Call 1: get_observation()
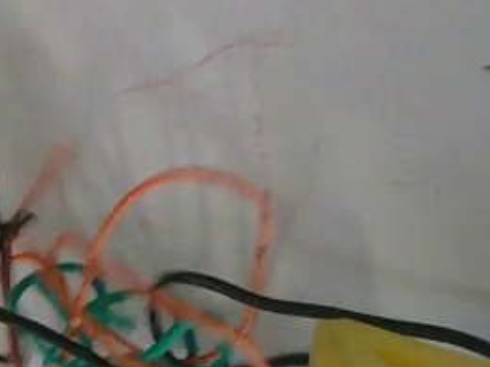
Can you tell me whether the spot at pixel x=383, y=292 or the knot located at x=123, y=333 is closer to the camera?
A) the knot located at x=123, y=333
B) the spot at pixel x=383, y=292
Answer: B
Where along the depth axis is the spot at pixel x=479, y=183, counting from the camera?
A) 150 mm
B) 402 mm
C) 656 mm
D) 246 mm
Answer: A
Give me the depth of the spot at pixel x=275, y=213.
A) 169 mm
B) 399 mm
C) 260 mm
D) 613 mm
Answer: A
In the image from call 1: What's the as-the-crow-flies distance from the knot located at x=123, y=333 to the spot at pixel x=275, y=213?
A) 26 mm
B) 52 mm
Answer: B
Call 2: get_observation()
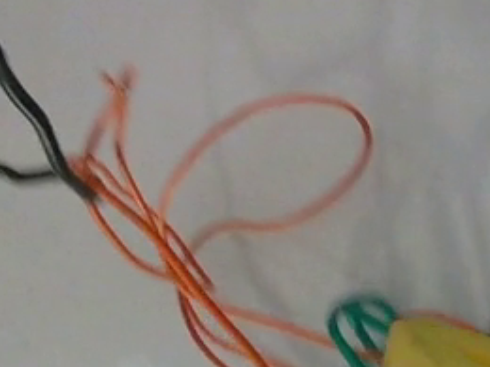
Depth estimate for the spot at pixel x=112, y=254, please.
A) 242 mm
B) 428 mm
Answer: A
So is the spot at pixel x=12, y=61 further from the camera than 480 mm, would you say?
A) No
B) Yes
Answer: A
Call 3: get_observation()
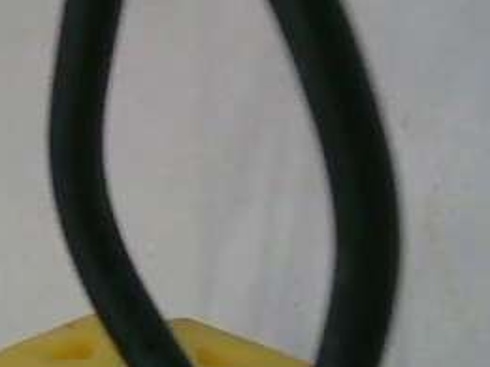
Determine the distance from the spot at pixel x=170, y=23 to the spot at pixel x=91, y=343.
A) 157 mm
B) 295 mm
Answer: A
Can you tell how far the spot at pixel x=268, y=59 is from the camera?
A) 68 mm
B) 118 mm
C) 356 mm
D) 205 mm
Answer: D
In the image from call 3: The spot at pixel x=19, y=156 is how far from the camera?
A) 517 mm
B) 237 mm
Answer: B
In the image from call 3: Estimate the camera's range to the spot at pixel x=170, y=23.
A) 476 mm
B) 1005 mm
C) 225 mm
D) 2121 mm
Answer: C
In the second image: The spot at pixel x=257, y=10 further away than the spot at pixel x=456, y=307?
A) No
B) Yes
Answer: B
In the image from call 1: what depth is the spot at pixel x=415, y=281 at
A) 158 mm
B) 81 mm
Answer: A
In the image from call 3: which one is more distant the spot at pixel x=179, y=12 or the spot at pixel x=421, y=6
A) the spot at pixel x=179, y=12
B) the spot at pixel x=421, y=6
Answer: A
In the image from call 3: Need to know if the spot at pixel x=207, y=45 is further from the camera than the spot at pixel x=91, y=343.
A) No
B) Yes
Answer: B
